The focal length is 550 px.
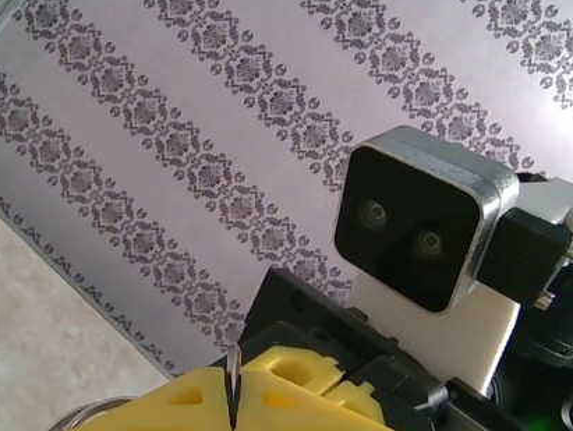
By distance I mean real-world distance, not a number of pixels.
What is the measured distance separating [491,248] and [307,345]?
0.058 metres

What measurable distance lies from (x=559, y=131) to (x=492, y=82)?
10.2 centimetres

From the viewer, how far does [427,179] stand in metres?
0.149

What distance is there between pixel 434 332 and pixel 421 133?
0.063 meters

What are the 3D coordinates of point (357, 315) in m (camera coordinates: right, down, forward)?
(0.024, 0.034, 0.193)

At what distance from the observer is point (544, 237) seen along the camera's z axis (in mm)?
145

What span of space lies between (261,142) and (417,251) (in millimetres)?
564

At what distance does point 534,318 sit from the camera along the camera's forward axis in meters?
0.227

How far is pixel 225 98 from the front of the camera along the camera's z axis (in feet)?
2.288

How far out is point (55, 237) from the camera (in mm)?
743

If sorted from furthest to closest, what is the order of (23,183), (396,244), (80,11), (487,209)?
(23,183), (80,11), (396,244), (487,209)

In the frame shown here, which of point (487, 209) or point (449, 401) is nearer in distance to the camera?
point (487, 209)

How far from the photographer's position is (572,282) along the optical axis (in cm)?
22.1

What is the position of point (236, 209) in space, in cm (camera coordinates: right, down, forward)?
(-6.8, -0.8, 72.9)

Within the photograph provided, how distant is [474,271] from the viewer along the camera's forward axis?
15.7cm

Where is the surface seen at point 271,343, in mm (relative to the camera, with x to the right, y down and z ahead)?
(-5, 37, 162)

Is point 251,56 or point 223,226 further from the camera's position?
point 223,226

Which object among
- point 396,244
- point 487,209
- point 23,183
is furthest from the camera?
point 23,183

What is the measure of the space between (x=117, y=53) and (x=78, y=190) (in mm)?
192

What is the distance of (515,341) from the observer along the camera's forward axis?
0.231 metres

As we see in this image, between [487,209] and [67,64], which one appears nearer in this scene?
[487,209]

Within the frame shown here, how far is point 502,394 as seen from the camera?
243mm

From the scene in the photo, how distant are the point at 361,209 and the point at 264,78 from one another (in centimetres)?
55.4
